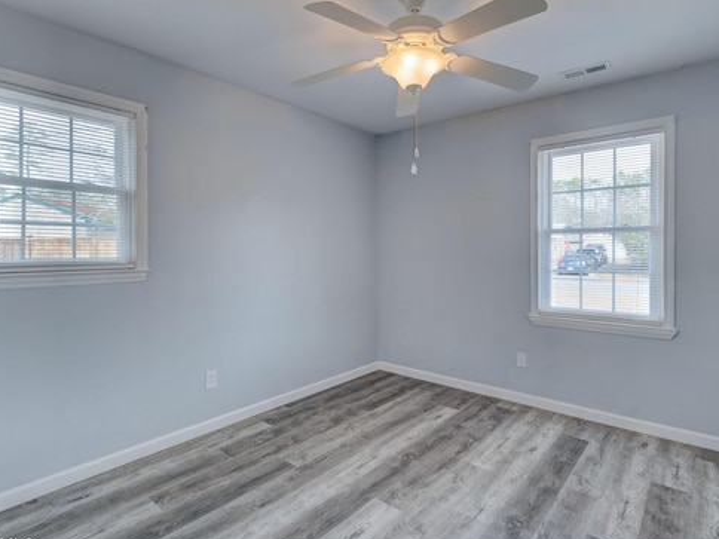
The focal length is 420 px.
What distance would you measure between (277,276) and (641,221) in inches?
111

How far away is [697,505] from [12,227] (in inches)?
151

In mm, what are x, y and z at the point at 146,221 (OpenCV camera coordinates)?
(-1360, -308, 2742)

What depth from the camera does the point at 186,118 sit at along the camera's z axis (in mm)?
2931

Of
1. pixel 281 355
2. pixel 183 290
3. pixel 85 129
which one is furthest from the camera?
pixel 281 355

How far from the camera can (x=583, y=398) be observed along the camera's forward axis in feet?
10.7

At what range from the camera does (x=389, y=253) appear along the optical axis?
4507 millimetres

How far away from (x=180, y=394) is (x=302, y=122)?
2419 millimetres

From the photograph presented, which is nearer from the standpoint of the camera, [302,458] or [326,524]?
[326,524]

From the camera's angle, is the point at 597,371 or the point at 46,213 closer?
the point at 46,213

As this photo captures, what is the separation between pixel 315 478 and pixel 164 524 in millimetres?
790

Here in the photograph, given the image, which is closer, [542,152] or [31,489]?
[31,489]

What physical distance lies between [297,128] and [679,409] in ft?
11.9

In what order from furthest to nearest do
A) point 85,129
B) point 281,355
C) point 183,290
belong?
point 281,355, point 183,290, point 85,129

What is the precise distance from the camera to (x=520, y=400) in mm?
3587

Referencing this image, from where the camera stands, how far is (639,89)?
2.90 m

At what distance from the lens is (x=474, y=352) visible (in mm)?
3879

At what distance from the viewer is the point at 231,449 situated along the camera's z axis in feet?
9.41

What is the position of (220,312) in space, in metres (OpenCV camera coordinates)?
(-1.03, 0.32, 3.19)

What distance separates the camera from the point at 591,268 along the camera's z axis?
322 cm

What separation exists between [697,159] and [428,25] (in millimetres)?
2182

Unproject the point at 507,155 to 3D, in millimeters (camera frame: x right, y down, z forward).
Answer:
(1289, -996, 3581)

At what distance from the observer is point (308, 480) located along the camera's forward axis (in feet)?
8.13
